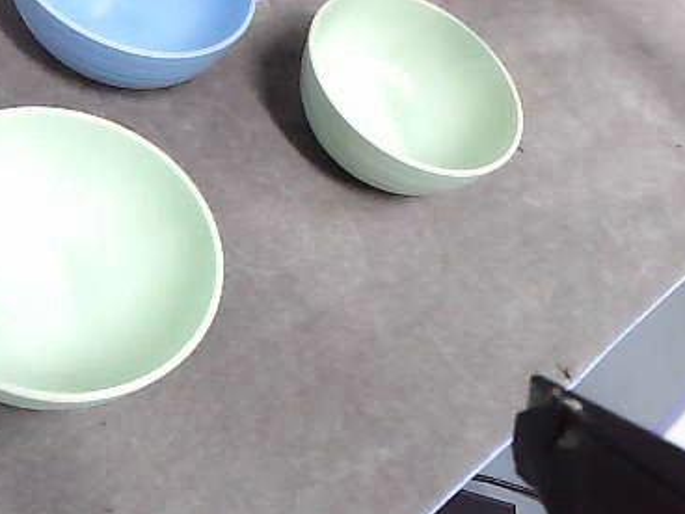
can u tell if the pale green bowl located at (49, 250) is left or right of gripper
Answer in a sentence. The pale green bowl located at (49, 250) lies to the gripper's left.
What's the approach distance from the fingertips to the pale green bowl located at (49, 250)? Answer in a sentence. The axial distance from the jaws to the pale green bowl located at (49, 250) is 10 in.
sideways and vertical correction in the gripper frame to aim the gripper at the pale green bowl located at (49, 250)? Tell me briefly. Shift 3 in to the left and 3 in down.
